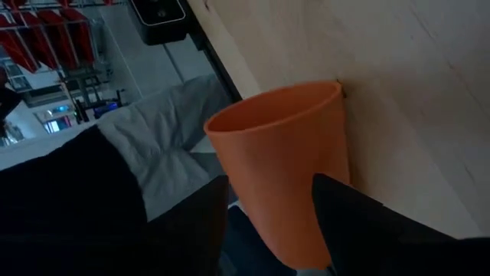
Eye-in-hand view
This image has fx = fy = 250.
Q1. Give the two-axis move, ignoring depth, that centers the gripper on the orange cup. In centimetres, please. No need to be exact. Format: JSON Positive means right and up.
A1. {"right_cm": 0, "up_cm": 2}

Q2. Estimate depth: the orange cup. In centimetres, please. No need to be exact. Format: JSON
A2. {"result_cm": 11}

